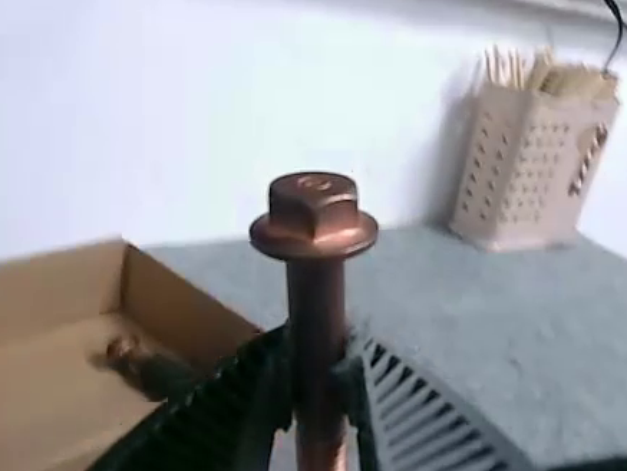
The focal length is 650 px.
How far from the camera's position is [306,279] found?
10.8 cm

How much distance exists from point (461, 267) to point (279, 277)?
19.6 centimetres

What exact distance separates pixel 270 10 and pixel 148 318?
0.259 m

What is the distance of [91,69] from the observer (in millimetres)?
448

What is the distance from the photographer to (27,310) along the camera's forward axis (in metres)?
0.374

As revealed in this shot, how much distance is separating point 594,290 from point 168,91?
0.437 m

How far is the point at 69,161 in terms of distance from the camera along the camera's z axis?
46.5cm

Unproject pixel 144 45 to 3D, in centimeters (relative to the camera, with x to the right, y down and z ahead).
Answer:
(-11.9, -13.4, 46.2)

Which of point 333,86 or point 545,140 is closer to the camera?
point 333,86

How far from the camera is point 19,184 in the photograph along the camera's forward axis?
452mm

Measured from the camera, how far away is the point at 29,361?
1.191ft

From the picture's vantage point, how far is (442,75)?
0.634 m

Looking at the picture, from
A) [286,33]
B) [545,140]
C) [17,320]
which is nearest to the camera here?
[17,320]

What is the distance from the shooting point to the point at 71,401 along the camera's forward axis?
1.108 ft

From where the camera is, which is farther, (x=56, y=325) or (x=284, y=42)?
(x=284, y=42)

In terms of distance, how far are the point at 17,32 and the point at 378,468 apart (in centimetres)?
41.1

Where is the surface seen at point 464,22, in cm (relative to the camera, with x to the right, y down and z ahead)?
(14.5, -20.4, 62.2)
